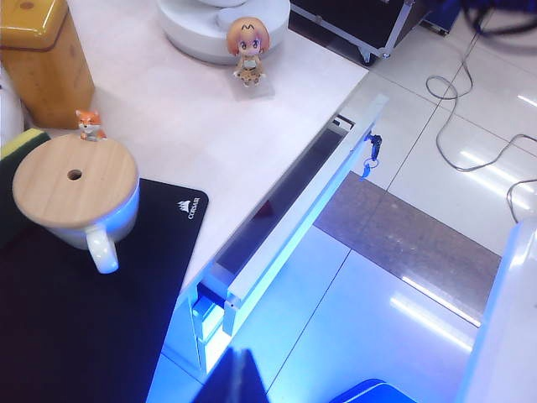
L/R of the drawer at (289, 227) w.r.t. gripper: Right
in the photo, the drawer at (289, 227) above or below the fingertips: Above
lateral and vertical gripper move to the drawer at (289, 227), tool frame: Right by 2 centimetres and down by 16 centimetres
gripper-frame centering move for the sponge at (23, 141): Left by 24 centimetres and down by 5 centimetres
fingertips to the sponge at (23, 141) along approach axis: 28 centimetres
